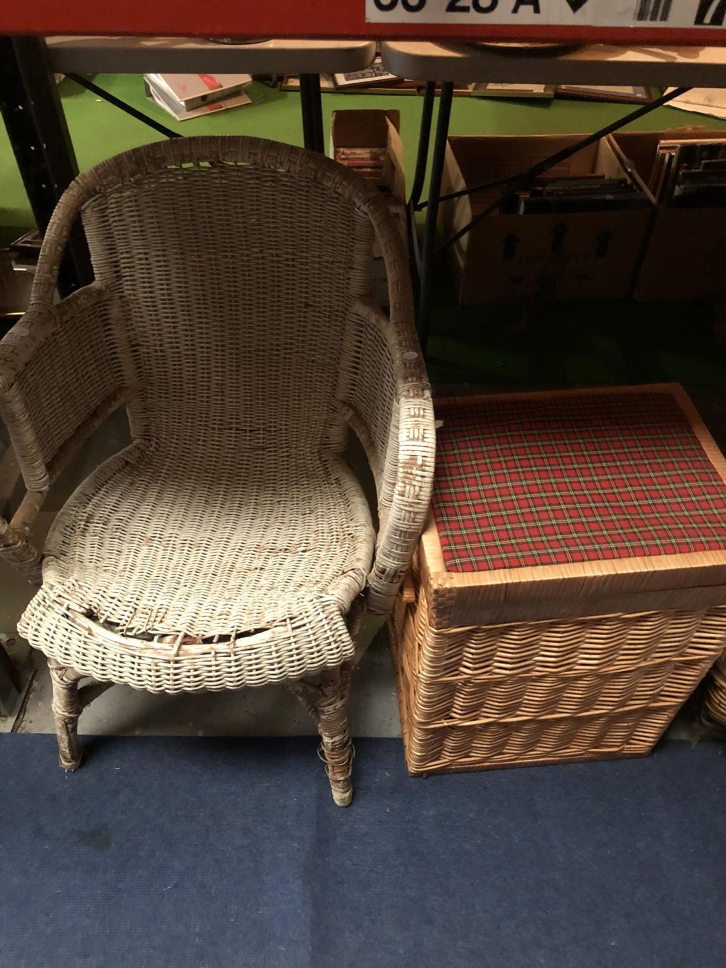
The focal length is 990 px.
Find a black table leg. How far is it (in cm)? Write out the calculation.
Position in the image: (434, 213)
Opposite edges: (424, 354), (447, 81)
Apparent size = √((447 − 424)² + (354 − 81)²) = 274 px
Physical size ≈ 46.9 cm
Distance from the camera = focal length × physical size / apparent size = 990 × 46.9 / 274 = 169.5 cm
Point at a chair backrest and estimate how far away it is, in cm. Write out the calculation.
Position in the image: (231, 286)
Opposite edges: (217, 137), (249, 445)
Apparent size = √((249 − 217)² + (445 − 137)²) = 310 px
Physical size ≈ 45.2 cm
Distance from the camera = focal length × physical size / apparent size = 990 × 45.2 / 310 = 144.3 cm
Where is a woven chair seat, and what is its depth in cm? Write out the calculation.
Position in the image: (202, 570)
Opposite edges: (34, 599), (371, 547)
Apparent size = √((371 − 34)² + (599 − 547)²) = 341 px
Physical size ≈ 47.0 cm
Distance from the camera = focal length × physical size / apparent size = 990 × 47.0 / 341 = 136.5 cm
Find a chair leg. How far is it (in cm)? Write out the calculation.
Position in the image: (336, 732)
Opposite edges: (333, 669), (341, 805)
Apparent size = √((341 − 333)² + (805 − 669)²) = 136 px
Physical size ≈ 19.9 cm
Distance from the camera = focal length × physical size / apparent size = 990 × 19.9 / 136 = 144.9 cm
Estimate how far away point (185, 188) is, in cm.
138.6
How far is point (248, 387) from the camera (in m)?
1.55
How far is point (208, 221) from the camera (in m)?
1.41
